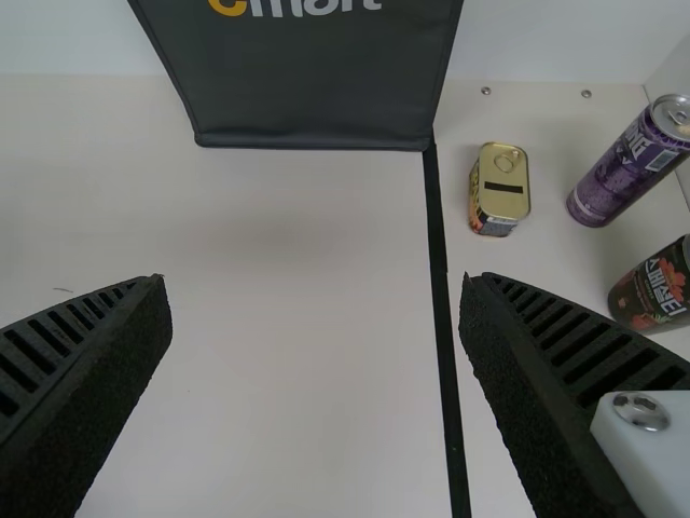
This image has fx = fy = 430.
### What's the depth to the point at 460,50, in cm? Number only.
55.5

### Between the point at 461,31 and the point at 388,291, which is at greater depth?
point at 461,31

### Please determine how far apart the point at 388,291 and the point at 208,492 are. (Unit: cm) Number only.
25.6

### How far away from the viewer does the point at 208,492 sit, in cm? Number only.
37.5

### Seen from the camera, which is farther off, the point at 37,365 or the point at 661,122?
point at 661,122

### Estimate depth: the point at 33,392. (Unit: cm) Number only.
7.0

